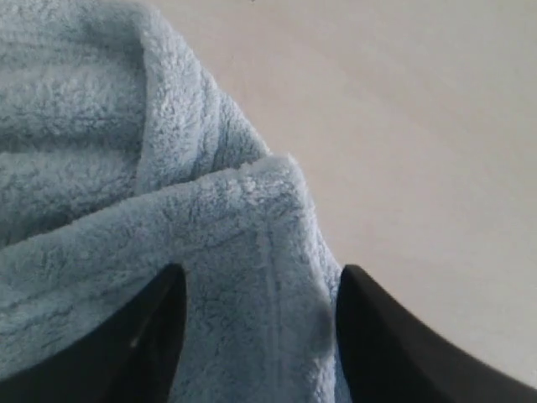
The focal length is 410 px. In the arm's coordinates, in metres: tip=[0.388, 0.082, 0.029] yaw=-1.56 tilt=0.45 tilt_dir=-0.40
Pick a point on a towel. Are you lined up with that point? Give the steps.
Towel: at (251, 251)
Spot straight below the gripper: (257, 285)
Error right in the picture: about -0.002 m
Error up in the picture: about 0.011 m
Picture right, in the arm's axes = (cos(yaw), sin(yaw)) = (cos(-1.56), sin(-1.56)) = (0.011, -1.000)
Picture up, in the arm's axes = (-sin(yaw), cos(yaw)) = (1.000, 0.011)
Move = error right * picture right + error up * picture up = -0.002 * (0.011, -1.000) + 0.011 * (1.000, 0.011) = (0.011, 0.002) m
Target = tip + move = (0.388, 0.082) + (0.011, 0.002) = (0.399, 0.084) m
Distance to move = sqrt(0.011^2 + 0.002^2) = 0.011 m
Lined up (within 0.02 m)? 0.011 < 0.02, so yes
